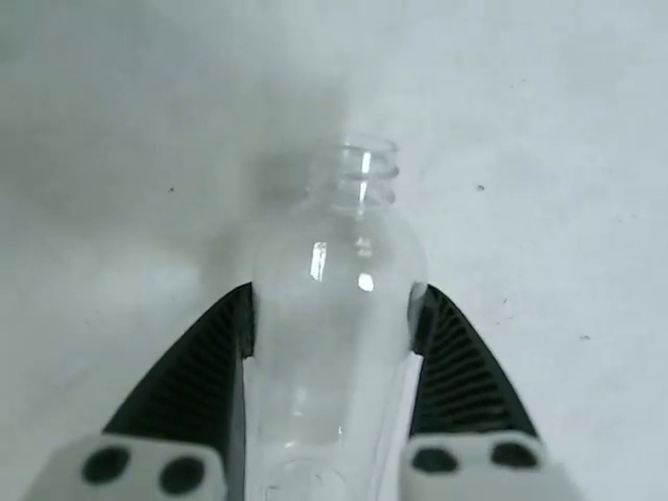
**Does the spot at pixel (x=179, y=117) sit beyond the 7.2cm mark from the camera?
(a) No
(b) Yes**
(b) Yes

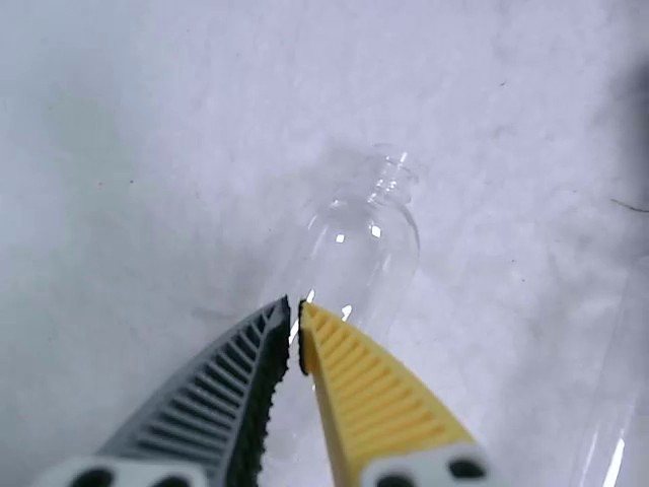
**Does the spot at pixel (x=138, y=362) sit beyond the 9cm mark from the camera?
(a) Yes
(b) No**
(a) Yes

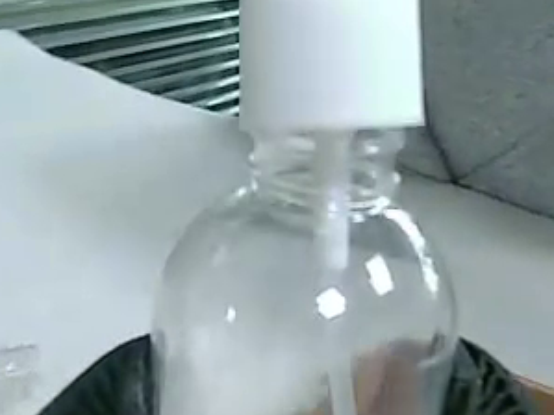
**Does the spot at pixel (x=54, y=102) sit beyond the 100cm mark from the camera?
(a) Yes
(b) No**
(b) No

